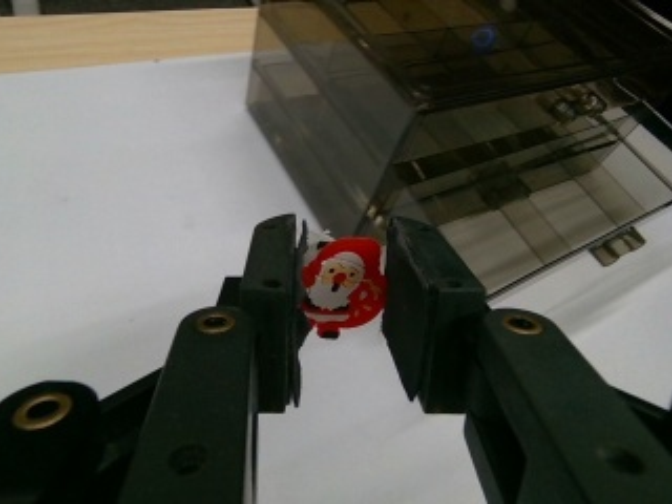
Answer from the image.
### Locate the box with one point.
(496, 135)

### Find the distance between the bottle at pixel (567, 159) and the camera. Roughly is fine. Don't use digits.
bottle not visible

